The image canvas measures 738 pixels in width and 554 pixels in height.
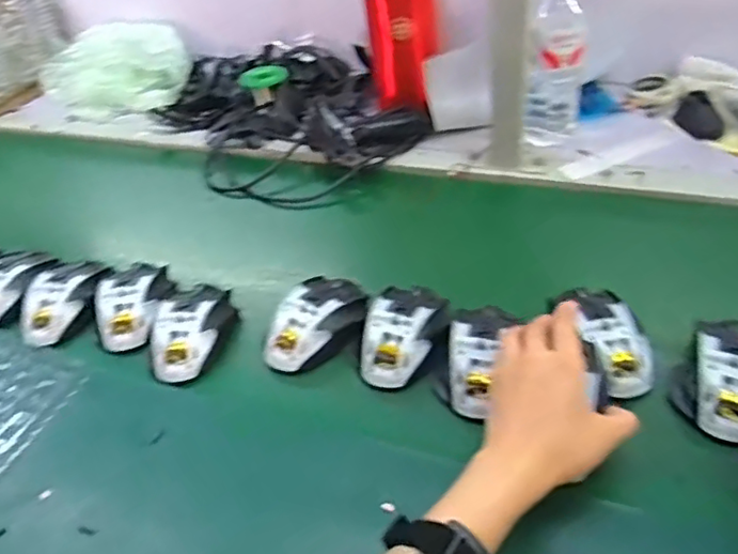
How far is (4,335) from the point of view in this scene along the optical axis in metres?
0.620

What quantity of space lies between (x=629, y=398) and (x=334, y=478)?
0.243 m

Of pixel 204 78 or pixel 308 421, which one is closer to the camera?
pixel 308 421

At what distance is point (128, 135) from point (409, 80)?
46.1cm

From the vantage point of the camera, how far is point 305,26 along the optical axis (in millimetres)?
1062

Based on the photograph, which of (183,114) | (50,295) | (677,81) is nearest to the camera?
(50,295)

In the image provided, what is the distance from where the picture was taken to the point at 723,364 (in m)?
0.493

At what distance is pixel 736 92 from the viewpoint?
83.2 centimetres

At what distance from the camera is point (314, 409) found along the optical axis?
539 millimetres

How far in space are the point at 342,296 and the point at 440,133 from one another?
33.6 centimetres

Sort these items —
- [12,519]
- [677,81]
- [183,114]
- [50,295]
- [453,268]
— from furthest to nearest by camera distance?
[183,114] > [677,81] > [453,268] > [50,295] > [12,519]

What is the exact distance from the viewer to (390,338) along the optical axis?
0.554m

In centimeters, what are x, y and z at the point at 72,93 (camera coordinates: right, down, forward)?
(-50.4, -31.1, 105.0)

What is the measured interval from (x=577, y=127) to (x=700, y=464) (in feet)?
1.591

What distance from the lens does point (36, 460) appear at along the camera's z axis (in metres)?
0.514

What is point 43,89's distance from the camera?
1.080 meters

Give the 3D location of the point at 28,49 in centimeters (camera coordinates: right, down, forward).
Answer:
(-64.1, -42.7, 115.9)

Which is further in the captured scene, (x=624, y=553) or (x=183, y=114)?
(x=183, y=114)

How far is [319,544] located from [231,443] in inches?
4.43

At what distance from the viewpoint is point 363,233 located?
78.6 cm

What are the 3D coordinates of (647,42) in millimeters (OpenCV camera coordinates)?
(440, -371, 997)

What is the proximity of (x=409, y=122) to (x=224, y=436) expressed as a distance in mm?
495

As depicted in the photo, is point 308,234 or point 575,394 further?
point 308,234
